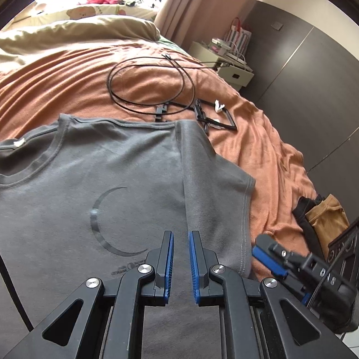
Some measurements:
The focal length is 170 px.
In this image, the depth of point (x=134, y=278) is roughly 0.07 meters.
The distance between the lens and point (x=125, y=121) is 0.28 meters.
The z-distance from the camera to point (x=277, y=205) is 0.28 meters.
